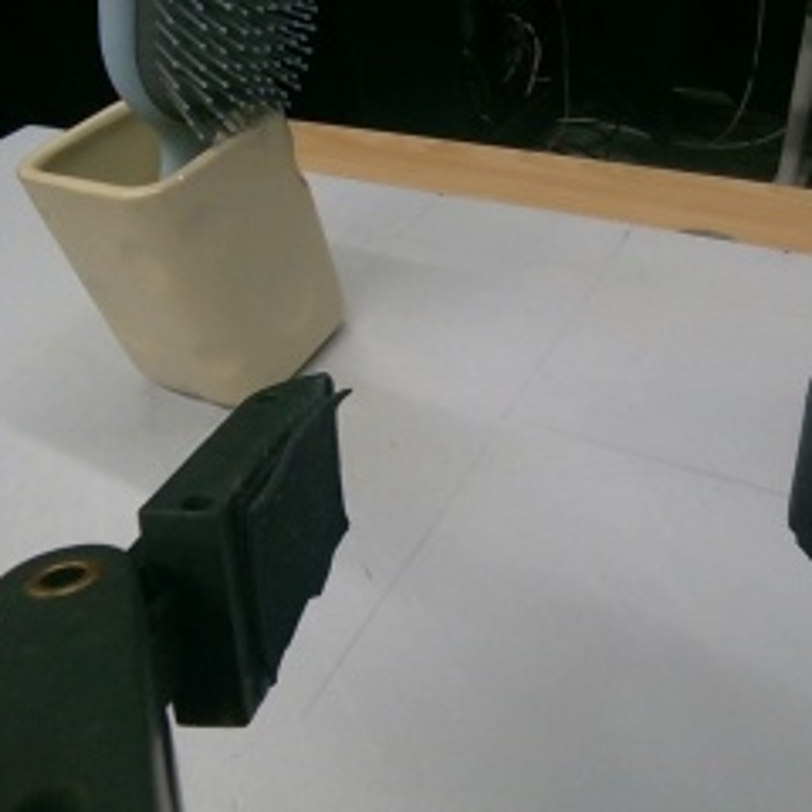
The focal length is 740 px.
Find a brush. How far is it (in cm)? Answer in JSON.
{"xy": [204, 59], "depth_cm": 24.6}
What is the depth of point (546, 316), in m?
0.344
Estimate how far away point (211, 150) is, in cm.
25.8
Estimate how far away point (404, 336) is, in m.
0.345
